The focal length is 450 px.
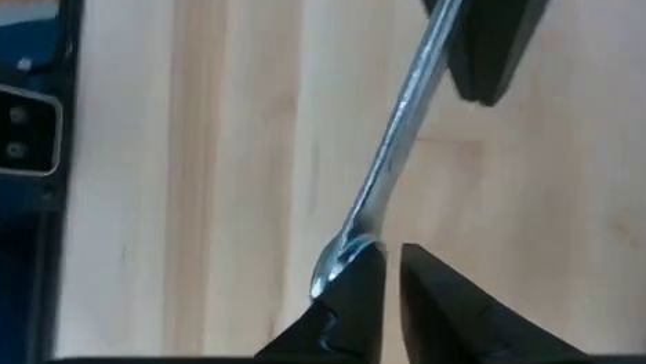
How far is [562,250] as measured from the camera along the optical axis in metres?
0.180

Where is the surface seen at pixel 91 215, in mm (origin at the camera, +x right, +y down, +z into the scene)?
(-134, 20, 274)

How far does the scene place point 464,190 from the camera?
0.647 ft

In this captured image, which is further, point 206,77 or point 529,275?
point 206,77

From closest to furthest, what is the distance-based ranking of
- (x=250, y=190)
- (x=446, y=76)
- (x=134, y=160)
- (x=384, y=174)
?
(x=384, y=174), (x=446, y=76), (x=250, y=190), (x=134, y=160)

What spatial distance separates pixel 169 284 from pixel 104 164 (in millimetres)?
83

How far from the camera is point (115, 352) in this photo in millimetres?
260

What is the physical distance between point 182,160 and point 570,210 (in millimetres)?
197

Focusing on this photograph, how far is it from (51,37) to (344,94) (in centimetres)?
20.2

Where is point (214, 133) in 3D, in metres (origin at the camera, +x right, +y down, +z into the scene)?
(-0.057, -0.026, 0.248)

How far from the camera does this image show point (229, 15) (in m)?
0.250

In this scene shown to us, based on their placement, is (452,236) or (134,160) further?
(134,160)

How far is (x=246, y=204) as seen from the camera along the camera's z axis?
0.779ft

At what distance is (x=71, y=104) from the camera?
0.287m

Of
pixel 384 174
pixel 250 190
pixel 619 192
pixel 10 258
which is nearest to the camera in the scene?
pixel 384 174

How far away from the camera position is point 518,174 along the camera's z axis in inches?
7.45

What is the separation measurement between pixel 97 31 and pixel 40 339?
0.189 m

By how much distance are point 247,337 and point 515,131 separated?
0.164 m

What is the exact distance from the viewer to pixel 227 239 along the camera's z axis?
0.787 feet

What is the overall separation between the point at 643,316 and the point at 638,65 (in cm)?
10.3

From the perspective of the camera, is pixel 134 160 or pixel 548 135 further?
pixel 134 160

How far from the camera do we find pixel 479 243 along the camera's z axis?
7.60 inches

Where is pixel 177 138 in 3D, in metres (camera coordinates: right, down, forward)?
(-0.080, -0.024, 0.256)
